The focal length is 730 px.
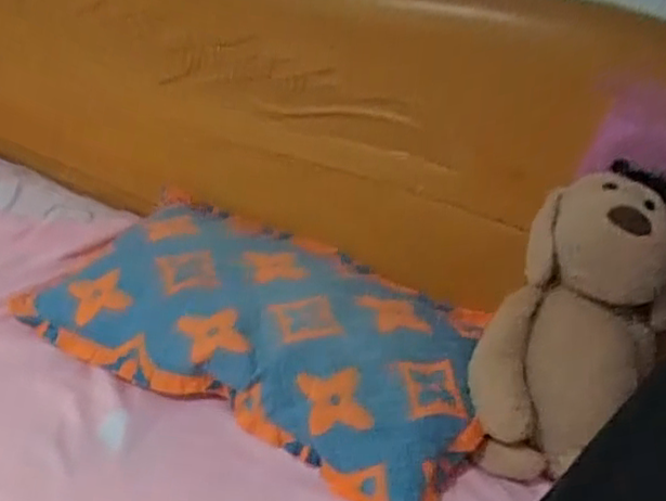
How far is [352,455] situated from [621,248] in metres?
0.445

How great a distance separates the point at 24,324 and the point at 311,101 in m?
0.585

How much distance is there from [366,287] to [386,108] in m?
0.315

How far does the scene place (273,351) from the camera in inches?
40.60

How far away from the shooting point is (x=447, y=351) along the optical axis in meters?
1.088

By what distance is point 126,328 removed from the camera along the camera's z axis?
3.545ft

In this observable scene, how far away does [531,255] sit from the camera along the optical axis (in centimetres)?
109.9

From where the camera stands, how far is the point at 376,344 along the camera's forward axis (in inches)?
41.95

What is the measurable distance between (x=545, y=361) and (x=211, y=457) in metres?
0.492

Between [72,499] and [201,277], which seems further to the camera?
[201,277]

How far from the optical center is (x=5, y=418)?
92.8 cm

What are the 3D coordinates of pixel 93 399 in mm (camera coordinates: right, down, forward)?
(-340, 211, 1003)

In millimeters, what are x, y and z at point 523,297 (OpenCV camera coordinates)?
(276, 70, 1094)

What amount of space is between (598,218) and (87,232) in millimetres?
870

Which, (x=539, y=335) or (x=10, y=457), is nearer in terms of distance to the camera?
(x=10, y=457)

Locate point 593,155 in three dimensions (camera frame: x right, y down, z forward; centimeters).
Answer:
(40.8, -14.7, 121.1)

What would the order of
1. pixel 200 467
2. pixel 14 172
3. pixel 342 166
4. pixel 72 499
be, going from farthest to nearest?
pixel 14 172 → pixel 342 166 → pixel 200 467 → pixel 72 499

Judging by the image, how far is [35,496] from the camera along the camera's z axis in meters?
0.866

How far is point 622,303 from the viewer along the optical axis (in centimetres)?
103.1

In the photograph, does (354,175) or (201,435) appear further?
(354,175)

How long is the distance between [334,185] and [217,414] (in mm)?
523

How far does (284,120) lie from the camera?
1.285 m

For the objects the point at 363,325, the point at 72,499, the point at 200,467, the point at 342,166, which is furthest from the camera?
the point at 342,166
